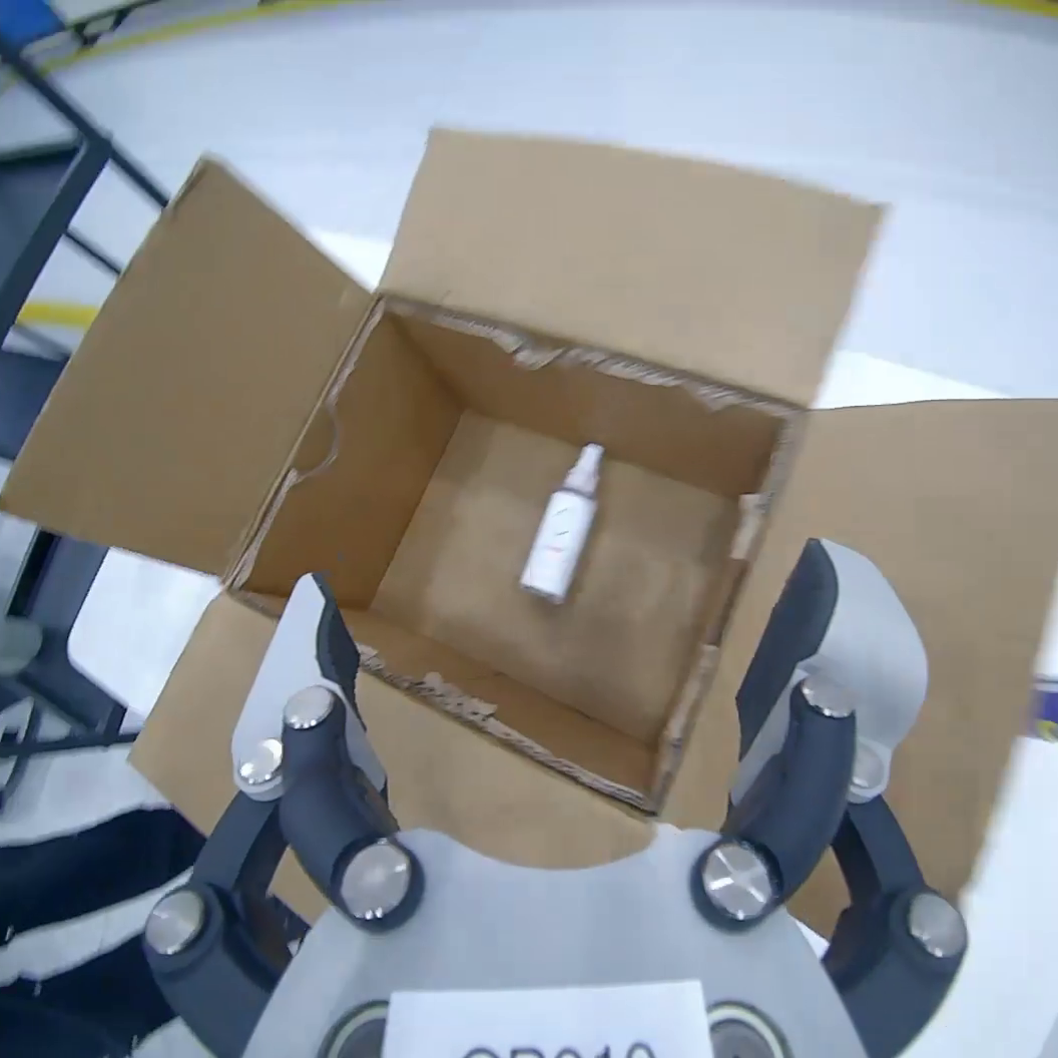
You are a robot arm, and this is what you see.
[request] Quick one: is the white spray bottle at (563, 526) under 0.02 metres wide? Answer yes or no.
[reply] no
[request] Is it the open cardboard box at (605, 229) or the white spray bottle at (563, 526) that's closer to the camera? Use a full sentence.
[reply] Looking at the open cardboard box at (605, 229) and the white spray bottle at (563, 526), the camera sits closer to the open cardboard box.
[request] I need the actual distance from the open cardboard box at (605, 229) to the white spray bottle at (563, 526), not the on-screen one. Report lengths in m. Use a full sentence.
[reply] The distance separating the open cardboard box at (605, 229) and the white spray bottle at (563, 526) is roughly 0.220 metres.
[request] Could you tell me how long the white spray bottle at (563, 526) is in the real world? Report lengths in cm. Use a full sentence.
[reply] Along its longest axis, the white spray bottle at (563, 526) measures 13.8 centimetres.
